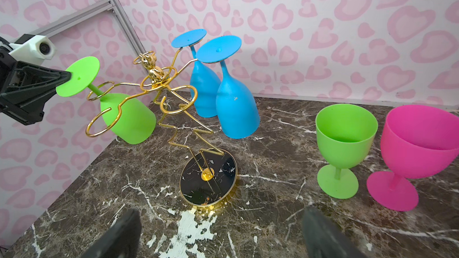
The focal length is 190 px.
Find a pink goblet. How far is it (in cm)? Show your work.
Position in the image: (426, 136)
Endpoints: (372, 195), (443, 110)
Span in the image = sqrt((443 - 372)**2 + (195 - 110)**2) = 111 px
Real span ~ 18.3 cm
Depth = focal length * real span / span in the image = 190 * 18.3 / 111 = 31.3 cm
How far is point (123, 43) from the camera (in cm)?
82.8
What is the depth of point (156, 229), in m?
0.45
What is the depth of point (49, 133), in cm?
64.8
